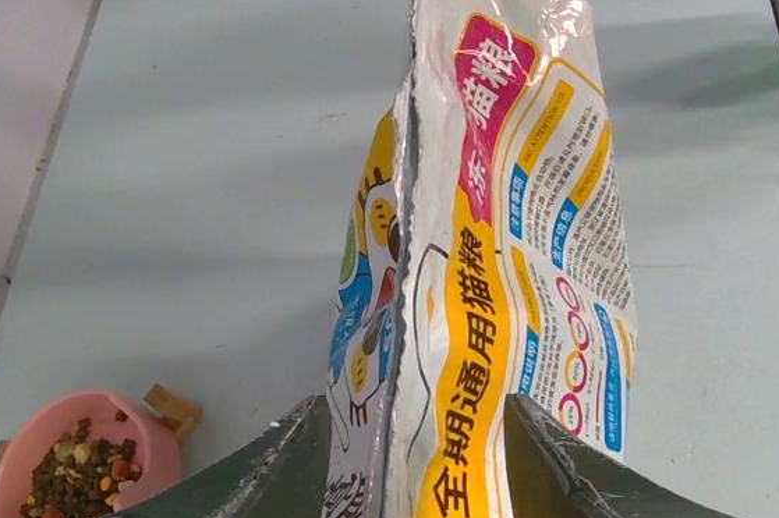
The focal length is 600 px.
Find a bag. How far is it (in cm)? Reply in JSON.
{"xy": [484, 315], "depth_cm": 20.9}
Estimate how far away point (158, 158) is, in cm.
59.7
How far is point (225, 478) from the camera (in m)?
0.092
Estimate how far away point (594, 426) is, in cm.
26.0
